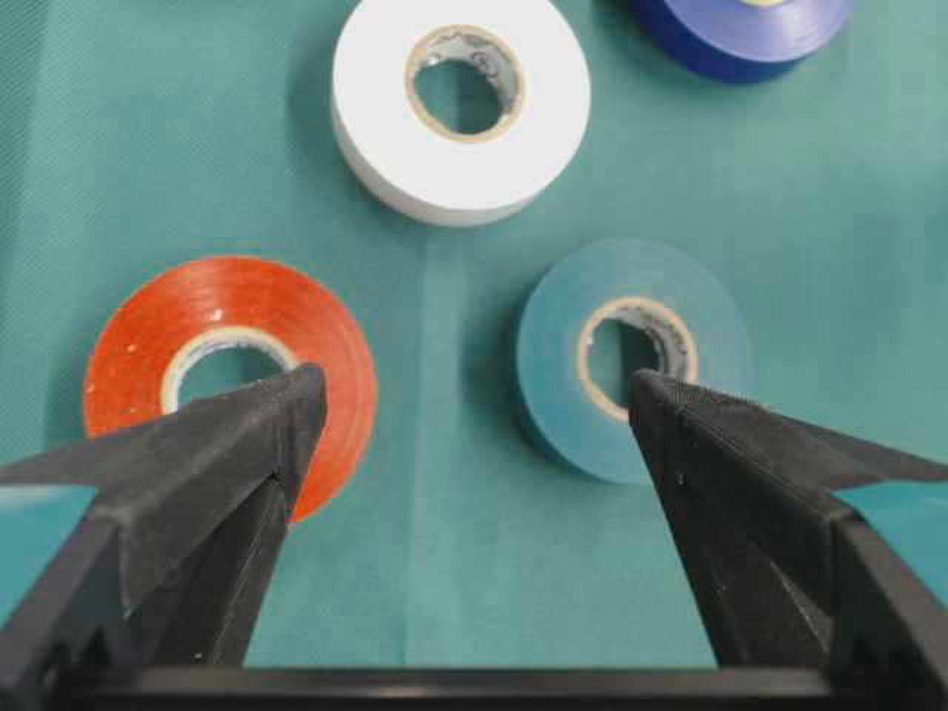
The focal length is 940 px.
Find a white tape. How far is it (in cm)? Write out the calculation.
Position in the image: (442, 177)
Edge pixels: (332, 113), (588, 113)
Apparent size = 588 - 332 = 256 px
Real size ~ 7.6 cm
Depth = focal length * real size / apparent size = 940 * 7.6 / 256 = 27.9 cm
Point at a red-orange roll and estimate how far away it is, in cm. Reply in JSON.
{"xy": [212, 304], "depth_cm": 25.1}
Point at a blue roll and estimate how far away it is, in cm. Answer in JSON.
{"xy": [643, 285], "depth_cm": 27.8}
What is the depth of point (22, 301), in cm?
25.7
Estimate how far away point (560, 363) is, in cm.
26.8
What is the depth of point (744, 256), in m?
0.309
